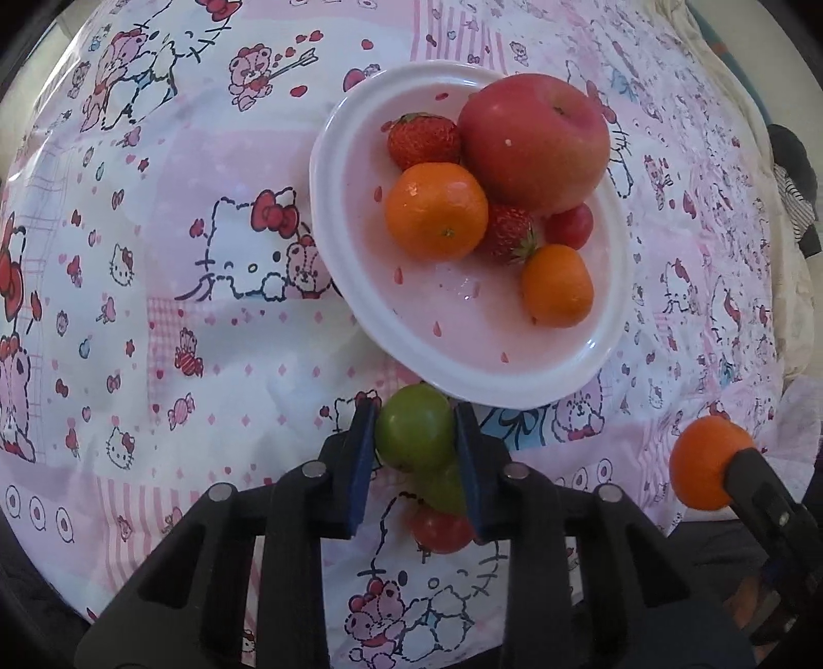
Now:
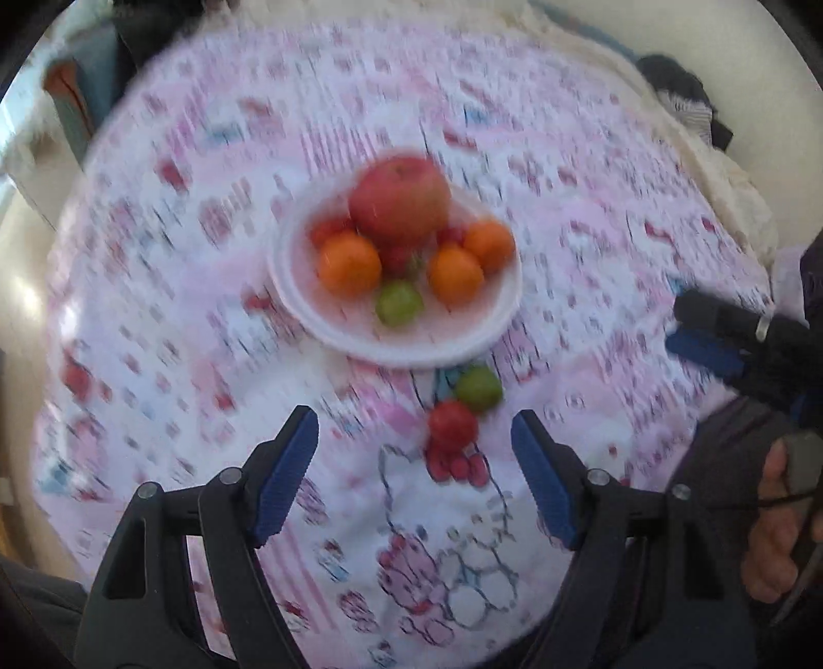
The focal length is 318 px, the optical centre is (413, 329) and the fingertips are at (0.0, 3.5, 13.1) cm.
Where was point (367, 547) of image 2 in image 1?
[341, 593]
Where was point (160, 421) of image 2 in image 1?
[98, 365]
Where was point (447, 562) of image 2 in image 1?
[416, 607]
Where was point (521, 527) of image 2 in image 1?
[498, 585]
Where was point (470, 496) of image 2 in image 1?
[466, 551]
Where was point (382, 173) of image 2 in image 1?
[530, 92]
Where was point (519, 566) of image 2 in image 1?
[479, 616]
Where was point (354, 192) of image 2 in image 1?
[473, 97]
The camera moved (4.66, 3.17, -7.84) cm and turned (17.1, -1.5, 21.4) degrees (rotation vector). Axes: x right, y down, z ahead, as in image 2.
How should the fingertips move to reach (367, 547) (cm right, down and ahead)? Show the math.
In image 1: (341, 593)
Lens distortion: too large to triangulate
Estimated depth ~ 14.6 cm
Right of the camera ~ -2.5 cm
Down from the camera ~ 12.2 cm
Offset = (right, down, depth) - fingertips = (-2.5, 12.2, 14.6) - (0.0, 3.5, 13.1) = (-2.5, 8.7, 1.5) cm
Is that point where the fingertips would close? no
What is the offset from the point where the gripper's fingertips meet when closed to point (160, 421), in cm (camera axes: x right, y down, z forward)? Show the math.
In image 1: (98, 365)
Lens distortion: too large to triangulate
Estimated depth ~ 15.4 cm
Right of the camera ~ -16.7 cm
Down from the camera ~ 6.0 cm
Offset = (right, down, depth) - fingertips = (-16.7, 6.0, 15.4) - (0.0, 3.5, 13.1) = (-16.7, 2.5, 2.3) cm
Is that point where the fingertips would close? no
